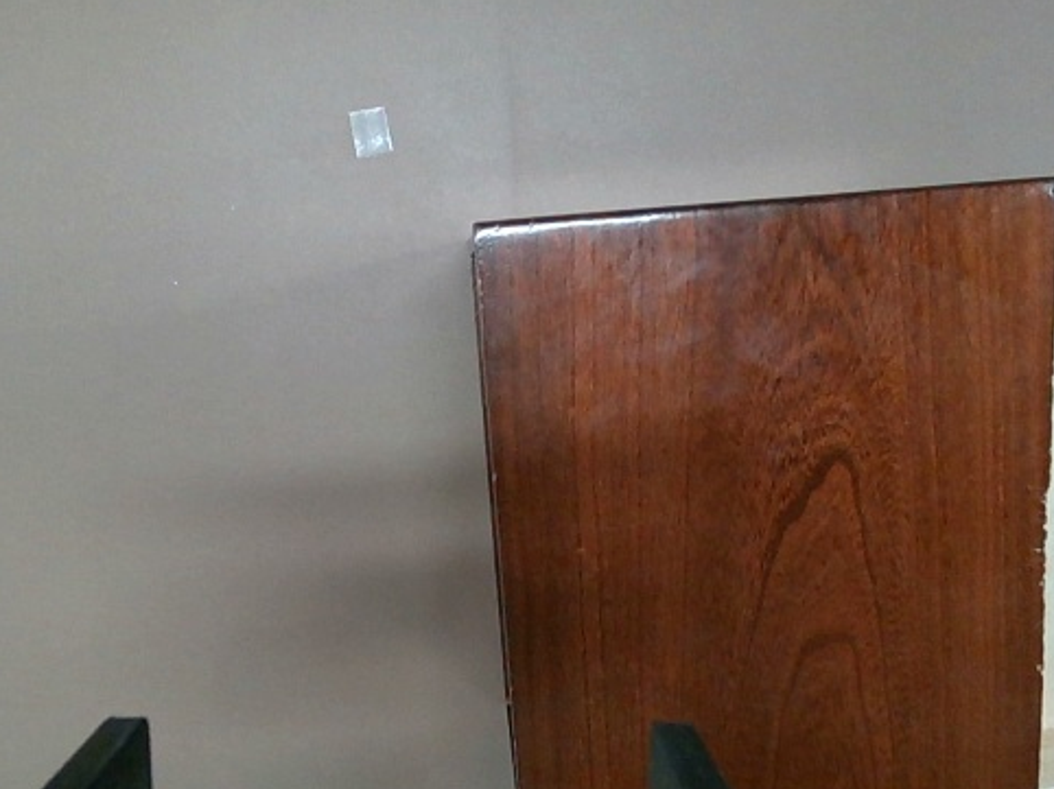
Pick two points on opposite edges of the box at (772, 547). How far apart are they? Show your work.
Physical span ≈ 25.4 cm
Endpoints: (497, 570), (1044, 526)
Apparent span = √((1044 − 497)² + (570 − 526)²) = 549 px
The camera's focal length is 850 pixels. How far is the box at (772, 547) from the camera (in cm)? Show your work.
Depth = focal length × physical span ÷ apparent span = 850 × 25.4 ÷ 549 = 39.3 cm
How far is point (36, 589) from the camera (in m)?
0.606
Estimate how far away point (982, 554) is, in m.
0.391
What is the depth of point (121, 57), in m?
0.545
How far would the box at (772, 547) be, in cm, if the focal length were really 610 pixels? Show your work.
Depth = focal length × physical span ÷ apparent span = 610 × 25.4 ÷ 549 = 28.2 cm
